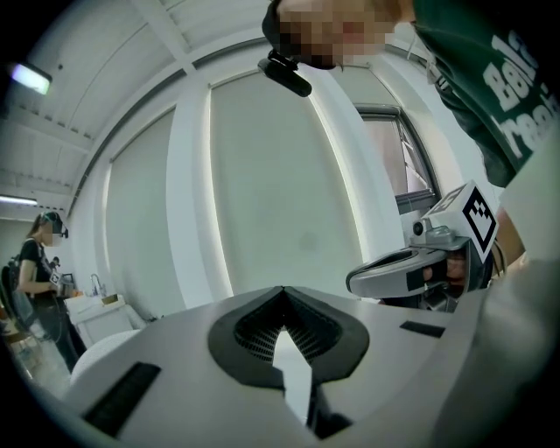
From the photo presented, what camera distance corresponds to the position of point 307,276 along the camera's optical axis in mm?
656

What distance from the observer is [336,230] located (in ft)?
2.123

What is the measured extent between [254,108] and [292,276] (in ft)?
3.484

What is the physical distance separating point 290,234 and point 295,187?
0.241 meters

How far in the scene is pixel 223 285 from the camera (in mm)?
641

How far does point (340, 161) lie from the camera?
611 mm

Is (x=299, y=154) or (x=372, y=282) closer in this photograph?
(x=372, y=282)

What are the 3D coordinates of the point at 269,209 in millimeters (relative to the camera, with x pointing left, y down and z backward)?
(59, -70, -674)

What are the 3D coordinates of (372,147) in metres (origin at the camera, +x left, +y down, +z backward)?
(-0.410, -0.339, -0.472)

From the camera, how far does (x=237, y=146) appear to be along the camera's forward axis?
0.695 meters

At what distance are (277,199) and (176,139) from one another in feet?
2.295

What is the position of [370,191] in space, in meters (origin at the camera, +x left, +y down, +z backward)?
(-0.382, -0.136, -0.488)

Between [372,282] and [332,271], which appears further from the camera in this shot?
[332,271]

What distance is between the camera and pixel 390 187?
460mm

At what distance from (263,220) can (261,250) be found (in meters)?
0.160

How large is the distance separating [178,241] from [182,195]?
22.4 cm

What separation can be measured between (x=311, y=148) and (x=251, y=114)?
462 mm

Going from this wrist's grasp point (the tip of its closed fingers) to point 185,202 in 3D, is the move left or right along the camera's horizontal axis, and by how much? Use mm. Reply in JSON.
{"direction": "left", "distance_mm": 458}

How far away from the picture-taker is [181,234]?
0.537 m

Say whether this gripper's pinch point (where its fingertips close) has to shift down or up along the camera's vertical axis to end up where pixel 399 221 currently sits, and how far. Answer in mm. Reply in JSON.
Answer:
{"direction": "up", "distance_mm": 59}

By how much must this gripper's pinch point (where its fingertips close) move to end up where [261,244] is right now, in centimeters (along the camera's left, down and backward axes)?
(10.8, 5.8, -56.4)

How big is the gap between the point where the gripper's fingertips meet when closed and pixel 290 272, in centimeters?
59.2

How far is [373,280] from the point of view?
0.386 ft

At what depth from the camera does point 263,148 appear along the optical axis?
0.684 metres
